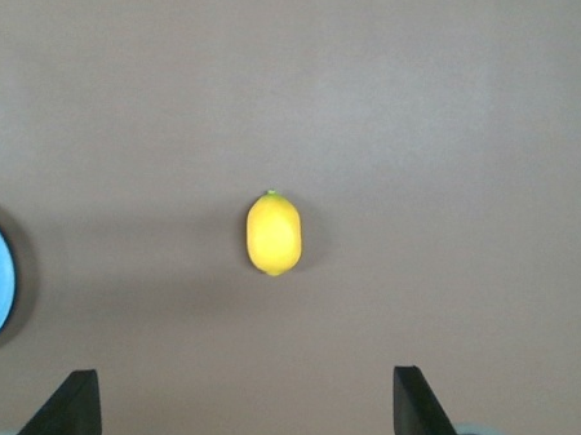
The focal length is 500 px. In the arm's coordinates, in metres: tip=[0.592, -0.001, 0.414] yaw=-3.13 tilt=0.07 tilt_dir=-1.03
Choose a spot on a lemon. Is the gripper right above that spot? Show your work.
Lemon: at (273, 222)
Where the gripper would land: (279, 231)
Offset right in the image: about -0.006 m
Offset up in the image: about 0.008 m
Image right, in the arm's axes = (cos(yaw), sin(yaw)) = (cos(-3.13), sin(-3.13)) = (-1.000, -0.012)
Image up, in the arm's axes = (-sin(yaw), cos(yaw)) = (0.012, -1.000)
Move = offset right * image right + offset up * image up = -0.006 * (-1.000, -0.012) + 0.008 * (0.012, -1.000) = (0.006, -0.008) m
Goal = tip + move = (0.592, -0.001) + (0.006, -0.008) = (0.598, -0.009) m
Distance to move = sqrt(0.006^2 + (-0.008)^2) = 0.010 m
Lined up (within 0.02 m)? 0.010 < 0.02, so yes
